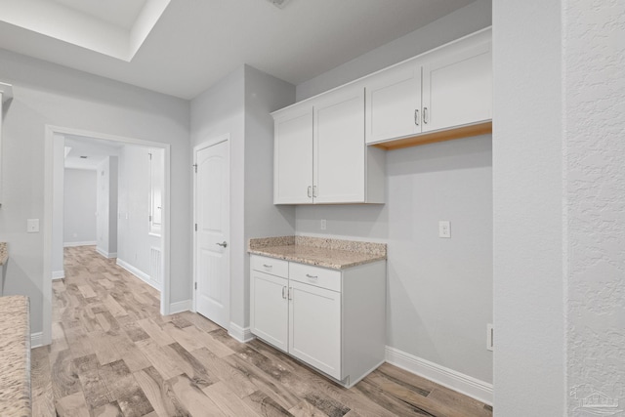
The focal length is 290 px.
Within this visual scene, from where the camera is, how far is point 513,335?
3.88ft

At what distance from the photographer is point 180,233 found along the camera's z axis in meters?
3.67

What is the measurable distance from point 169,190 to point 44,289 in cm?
150

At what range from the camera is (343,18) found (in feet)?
7.11

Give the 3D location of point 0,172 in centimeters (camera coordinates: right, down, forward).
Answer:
(-265, -31, 246)

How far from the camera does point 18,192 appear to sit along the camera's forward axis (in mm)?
2604

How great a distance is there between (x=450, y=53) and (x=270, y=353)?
2.71m

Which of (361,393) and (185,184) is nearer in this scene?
(361,393)

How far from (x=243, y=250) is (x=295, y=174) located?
0.91 metres

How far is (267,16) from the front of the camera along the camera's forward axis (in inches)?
84.5

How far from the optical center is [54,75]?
9.10 feet

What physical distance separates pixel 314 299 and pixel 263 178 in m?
1.39

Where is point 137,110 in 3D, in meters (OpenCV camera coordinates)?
(-2.01, -1.12, 3.32)

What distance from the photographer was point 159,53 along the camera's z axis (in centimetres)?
264

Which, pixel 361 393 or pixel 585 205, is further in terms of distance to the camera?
pixel 361 393

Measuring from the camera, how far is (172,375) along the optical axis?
2.24m

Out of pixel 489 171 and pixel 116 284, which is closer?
pixel 489 171

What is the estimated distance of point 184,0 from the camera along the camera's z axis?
1.97 metres

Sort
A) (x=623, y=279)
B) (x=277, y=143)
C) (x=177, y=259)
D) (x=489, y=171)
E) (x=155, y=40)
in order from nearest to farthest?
1. (x=623, y=279)
2. (x=489, y=171)
3. (x=155, y=40)
4. (x=277, y=143)
5. (x=177, y=259)

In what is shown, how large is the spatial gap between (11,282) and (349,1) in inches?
143

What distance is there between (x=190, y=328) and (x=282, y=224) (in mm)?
1510

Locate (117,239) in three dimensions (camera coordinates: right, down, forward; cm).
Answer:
(-472, 76, 700)

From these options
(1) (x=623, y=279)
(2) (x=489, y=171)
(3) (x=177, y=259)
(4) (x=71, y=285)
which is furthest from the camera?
(4) (x=71, y=285)
